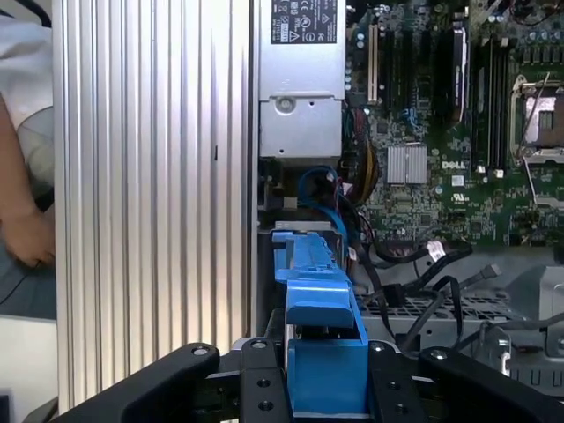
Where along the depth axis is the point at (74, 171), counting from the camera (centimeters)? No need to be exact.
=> The camera is 46 cm from the point at (74, 171).
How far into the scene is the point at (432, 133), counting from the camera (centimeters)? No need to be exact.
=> Roughly 40 cm.
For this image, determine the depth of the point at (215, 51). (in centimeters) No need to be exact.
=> Around 44 cm.
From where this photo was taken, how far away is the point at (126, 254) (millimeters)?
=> Roughly 460 mm.
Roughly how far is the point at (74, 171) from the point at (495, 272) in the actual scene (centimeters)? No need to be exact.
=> Straight line: 53 cm.
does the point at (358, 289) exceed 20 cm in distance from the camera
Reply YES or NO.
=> YES
